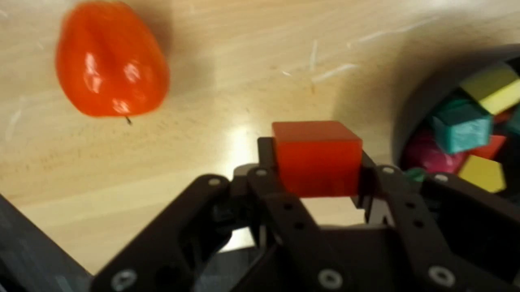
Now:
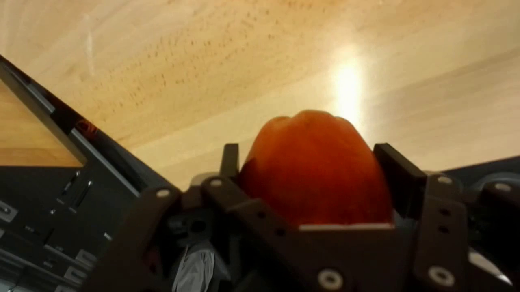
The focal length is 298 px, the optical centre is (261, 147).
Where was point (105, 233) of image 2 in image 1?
out of view
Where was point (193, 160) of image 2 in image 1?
[87, 221]
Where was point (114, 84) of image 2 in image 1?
[27, 150]
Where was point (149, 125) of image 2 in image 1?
[50, 187]
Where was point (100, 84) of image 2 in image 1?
[11, 147]
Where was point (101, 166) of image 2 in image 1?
out of view
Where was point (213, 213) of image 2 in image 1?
on the gripper
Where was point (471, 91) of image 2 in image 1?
hidden
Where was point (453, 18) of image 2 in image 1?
hidden
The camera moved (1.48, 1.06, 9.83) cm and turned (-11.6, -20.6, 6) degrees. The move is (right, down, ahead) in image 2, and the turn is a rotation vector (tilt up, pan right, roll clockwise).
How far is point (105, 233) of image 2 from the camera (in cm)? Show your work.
Match in image 1: out of view, so can't triangulate
Depth by eye ≈ 164.6 cm
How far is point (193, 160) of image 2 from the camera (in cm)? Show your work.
Match in image 1: (87, 221)
Lens distortion: small
With the camera's turn undone = (87, 221) rotated by (11.6, 20.6, -6) degrees = (217, 164)
Shift in x = 217 - 193 = 24 px
Pixels from centre = 217 - 261 = -44 px
Depth = (focal length · move right - pixels from centre · move ahead) / shift = (298 · 1.48 - (-44) · 9.83) / 24 = (441.04 - (-432.52)) / 24 = 873.56 / 24 = 36.4 cm
